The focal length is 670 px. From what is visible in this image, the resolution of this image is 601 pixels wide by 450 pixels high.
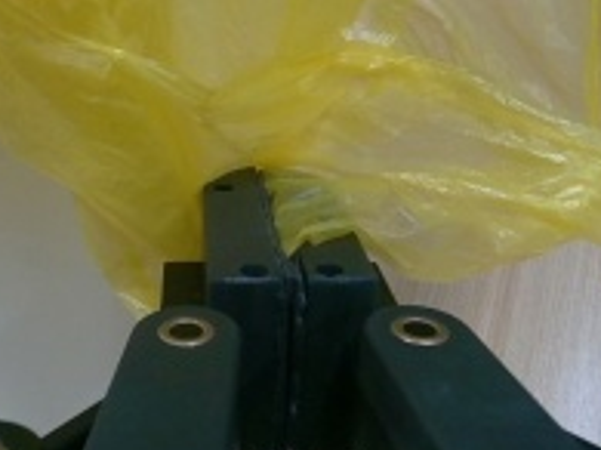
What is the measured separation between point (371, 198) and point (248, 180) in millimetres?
21

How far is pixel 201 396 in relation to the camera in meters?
0.06

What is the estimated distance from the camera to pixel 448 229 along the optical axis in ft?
0.40

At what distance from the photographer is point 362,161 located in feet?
0.39

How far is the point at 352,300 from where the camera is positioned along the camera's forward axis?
87 mm

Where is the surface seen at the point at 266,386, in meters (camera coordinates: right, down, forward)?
(-0.005, 0.021, 0.087)

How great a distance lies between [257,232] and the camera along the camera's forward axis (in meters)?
0.09

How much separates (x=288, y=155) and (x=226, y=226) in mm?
29

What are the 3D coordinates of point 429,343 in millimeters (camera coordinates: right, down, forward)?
(14, 13, 76)

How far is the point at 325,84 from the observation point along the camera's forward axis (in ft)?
0.38

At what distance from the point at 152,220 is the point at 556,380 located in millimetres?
127

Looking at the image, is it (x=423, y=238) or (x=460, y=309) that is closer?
(x=423, y=238)

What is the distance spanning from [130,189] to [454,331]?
0.06 metres

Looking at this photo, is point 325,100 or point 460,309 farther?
point 460,309

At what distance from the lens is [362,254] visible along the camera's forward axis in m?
0.10

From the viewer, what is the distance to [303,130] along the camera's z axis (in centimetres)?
11.9

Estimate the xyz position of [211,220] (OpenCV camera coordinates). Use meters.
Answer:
(-0.013, -0.001, 0.097)

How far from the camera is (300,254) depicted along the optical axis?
95 mm

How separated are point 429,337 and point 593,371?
5.13 inches

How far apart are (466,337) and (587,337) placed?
135mm
